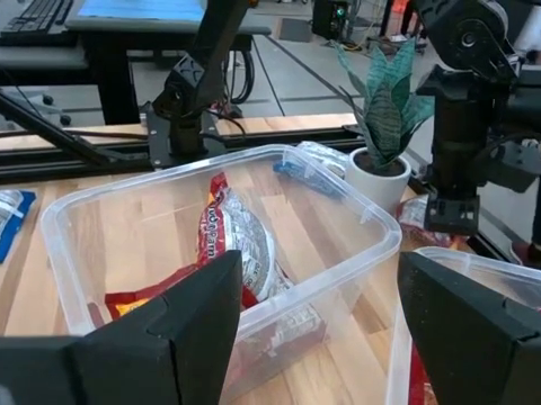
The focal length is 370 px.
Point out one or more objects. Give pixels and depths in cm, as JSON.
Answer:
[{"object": "plant", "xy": [381, 107], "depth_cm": 47.0}]

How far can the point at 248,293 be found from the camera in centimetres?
31.7

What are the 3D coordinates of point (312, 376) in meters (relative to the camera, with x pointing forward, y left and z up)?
(0.355, -0.042, -0.172)

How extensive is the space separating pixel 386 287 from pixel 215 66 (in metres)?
0.391

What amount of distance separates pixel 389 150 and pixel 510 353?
0.484 meters

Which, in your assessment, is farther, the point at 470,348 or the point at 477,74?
the point at 477,74

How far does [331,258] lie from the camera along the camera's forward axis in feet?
1.579

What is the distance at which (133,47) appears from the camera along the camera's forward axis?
34.22 inches

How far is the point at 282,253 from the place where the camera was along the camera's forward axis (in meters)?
0.481

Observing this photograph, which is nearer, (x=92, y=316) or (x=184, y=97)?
(x=92, y=316)

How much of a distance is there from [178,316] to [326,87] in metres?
3.609

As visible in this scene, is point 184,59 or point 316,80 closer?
point 184,59

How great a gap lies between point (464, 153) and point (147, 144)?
20.38 inches

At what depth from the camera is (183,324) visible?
0.064 m

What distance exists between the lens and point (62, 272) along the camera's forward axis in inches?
10.07

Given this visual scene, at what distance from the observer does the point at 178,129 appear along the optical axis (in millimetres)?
598

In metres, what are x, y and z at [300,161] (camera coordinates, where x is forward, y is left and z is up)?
(0.413, -0.034, 0.046)

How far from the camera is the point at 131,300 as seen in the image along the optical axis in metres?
0.375
